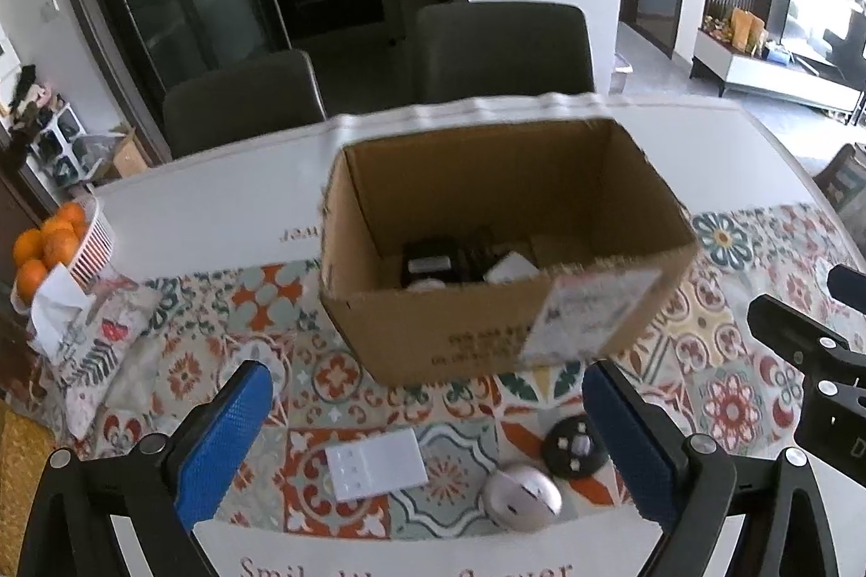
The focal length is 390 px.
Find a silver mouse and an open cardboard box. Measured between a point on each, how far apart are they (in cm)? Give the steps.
Silver mouse: at (522, 495), depth ~ 23.1 cm
Open cardboard box: at (481, 331), depth ~ 24.3 cm
Offset in the image plane ~ 12.7 cm
Depth offset = 24.3 - 23.1 = 1.2 cm
Straight-line distance = sqrt(offset in the image plane**2 + depth offset**2) = sqrt(12.7**2 + 1.2**2) = 12.8 cm
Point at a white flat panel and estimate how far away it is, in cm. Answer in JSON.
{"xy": [376, 464], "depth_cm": 26.9}
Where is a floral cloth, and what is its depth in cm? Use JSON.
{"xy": [100, 331], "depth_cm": 33.1}
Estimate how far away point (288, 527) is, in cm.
25.1
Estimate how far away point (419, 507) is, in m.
0.258
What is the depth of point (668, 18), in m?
2.388
